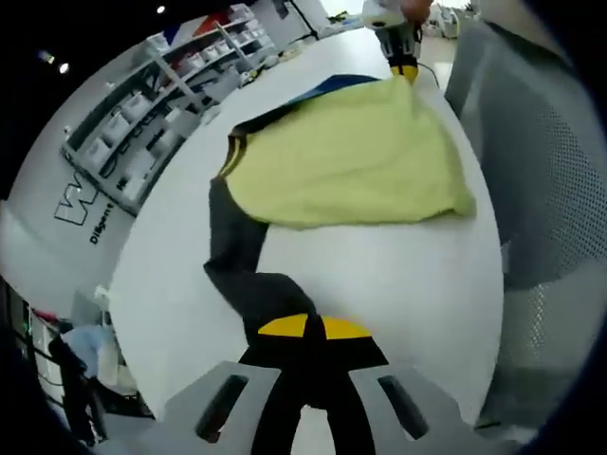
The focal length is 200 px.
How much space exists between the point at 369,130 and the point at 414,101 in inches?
3.82

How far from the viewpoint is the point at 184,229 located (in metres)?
0.361

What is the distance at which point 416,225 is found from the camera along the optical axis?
0.165 m

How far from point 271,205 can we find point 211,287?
138 millimetres

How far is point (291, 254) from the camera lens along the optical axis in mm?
211

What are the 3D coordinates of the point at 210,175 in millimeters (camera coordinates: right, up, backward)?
(-233, 123, -432)

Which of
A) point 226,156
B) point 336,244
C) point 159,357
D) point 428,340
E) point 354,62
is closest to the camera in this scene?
point 428,340

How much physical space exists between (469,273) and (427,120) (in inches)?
7.80

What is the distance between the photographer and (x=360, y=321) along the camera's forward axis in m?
0.146

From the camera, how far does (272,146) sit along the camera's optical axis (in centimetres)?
34.6

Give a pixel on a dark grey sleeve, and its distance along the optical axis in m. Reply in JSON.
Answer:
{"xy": [232, 257], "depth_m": 0.231}

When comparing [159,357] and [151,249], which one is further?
[151,249]

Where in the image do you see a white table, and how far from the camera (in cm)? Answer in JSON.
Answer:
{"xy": [379, 284], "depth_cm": 15.5}

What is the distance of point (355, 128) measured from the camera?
0.886 feet

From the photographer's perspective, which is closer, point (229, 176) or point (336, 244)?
point (336, 244)

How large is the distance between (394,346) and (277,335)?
0.322ft

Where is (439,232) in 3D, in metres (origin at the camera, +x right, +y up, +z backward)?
(0.117, -0.005, -0.151)

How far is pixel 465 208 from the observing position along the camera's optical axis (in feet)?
0.468

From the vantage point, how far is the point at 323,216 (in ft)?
0.705
